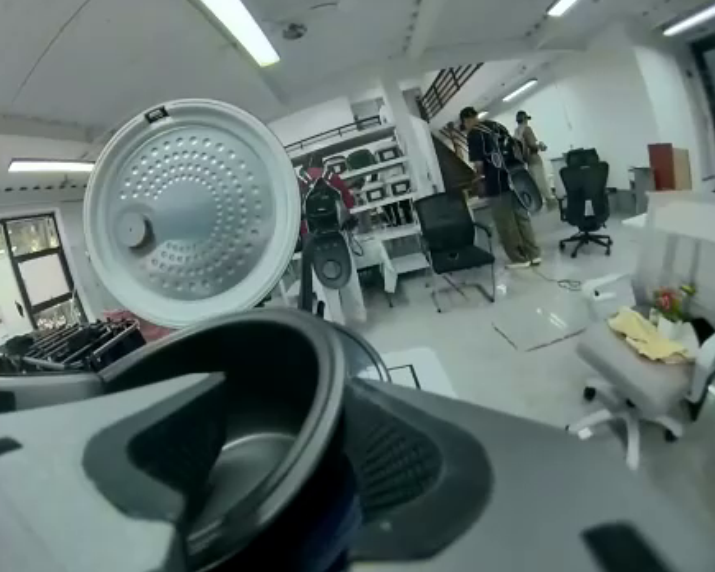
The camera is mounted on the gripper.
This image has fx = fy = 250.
Along the optical axis, the spot at (267, 64) is offset behind the spot at (235, 161) by 1.3 m.
As the crow flies, the spot at (487, 329) to the spot at (415, 311) is 0.7 m.
The spot at (487, 329) and the spot at (388, 122) differ in depth, and the closer of them is the spot at (487, 329).
From the viewpoint of this photo, the spot at (415, 311) is 2.4 m away.
The spot at (457, 252) is at a depth of 2.2 m.
The camera is separated from the spot at (76, 212) by 2.3 m.
